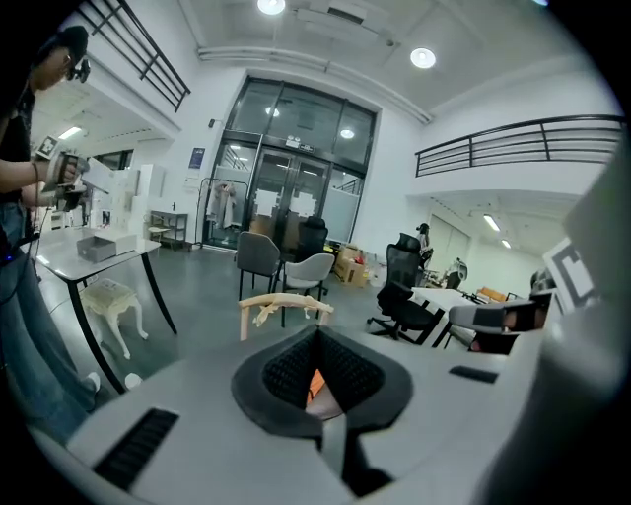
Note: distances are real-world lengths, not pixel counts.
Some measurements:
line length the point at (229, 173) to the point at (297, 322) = 3.2 m
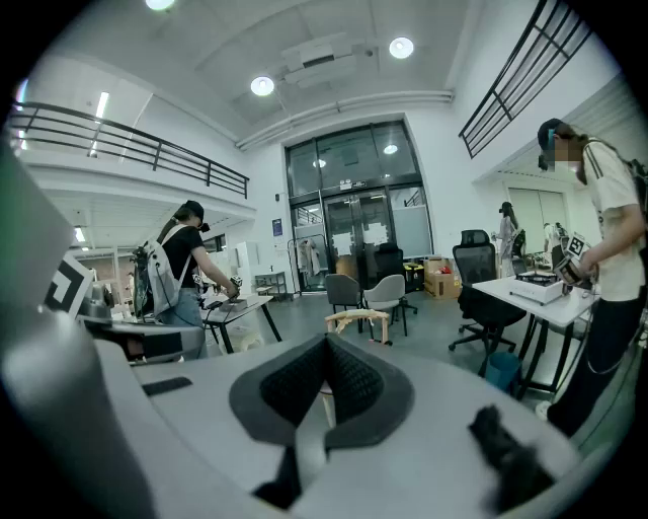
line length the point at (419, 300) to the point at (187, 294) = 3.1 m
